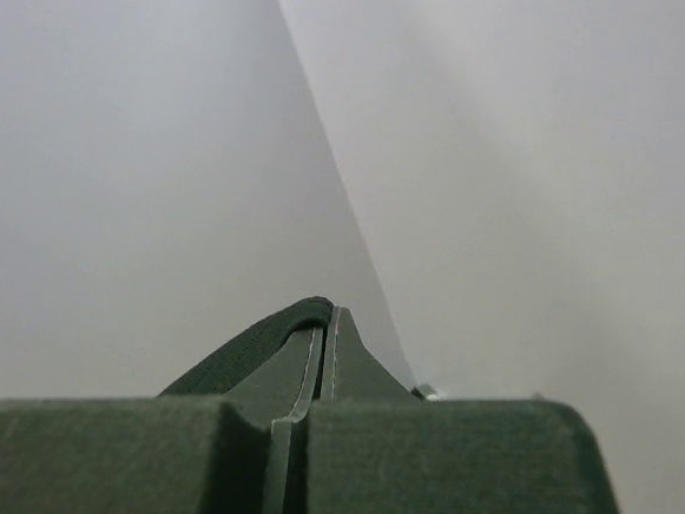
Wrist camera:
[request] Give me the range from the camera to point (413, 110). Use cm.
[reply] 51.4
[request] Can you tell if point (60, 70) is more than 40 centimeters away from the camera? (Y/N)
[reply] Y
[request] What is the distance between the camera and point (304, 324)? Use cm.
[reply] 12.7
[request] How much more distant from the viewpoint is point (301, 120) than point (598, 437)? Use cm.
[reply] 20.6
